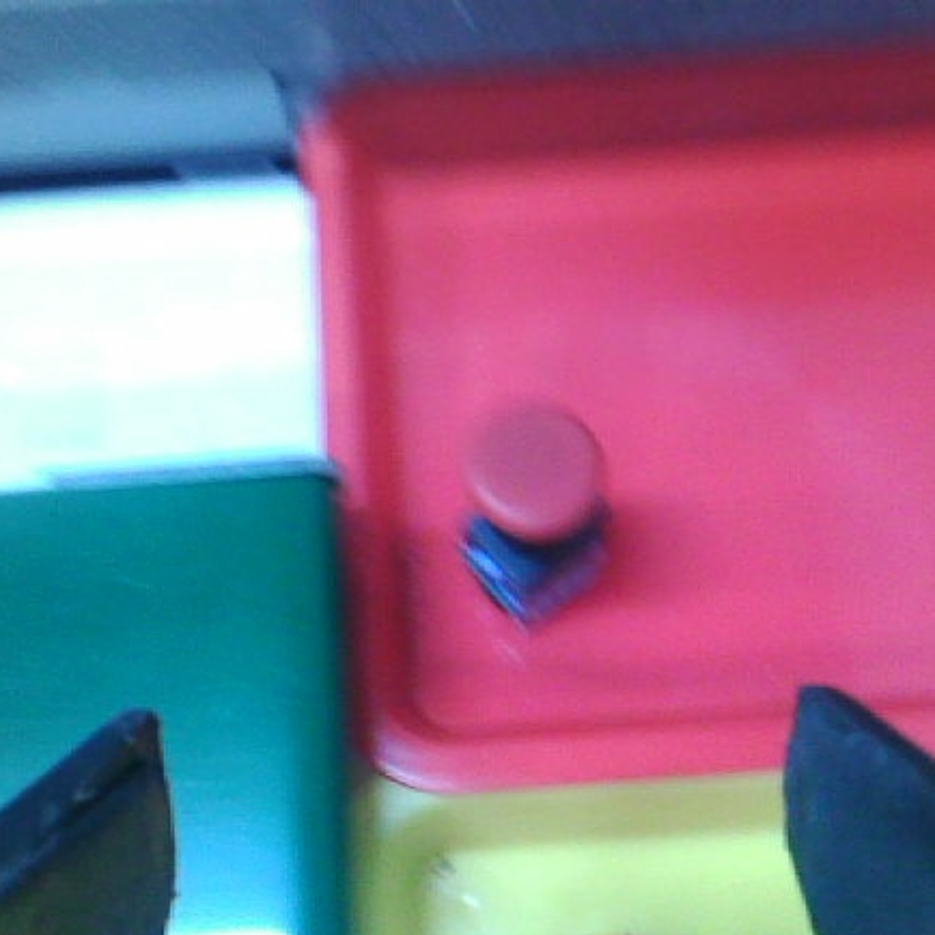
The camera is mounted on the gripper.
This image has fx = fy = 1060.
gripper-frame offset to the yellow tray near [477, 884] (centimeters)? -> 0.1 centimetres to the left / 14.5 centimetres down / 15.3 centimetres forward
how far ahead along the gripper direction is the red button near [533, 472]
Answer in centimeters. -> 16.3 centimetres
Estimate the left/right move needed to align the gripper with the red button near [533, 472]. Answer in centimeters. -> 1.3 centimetres to the right
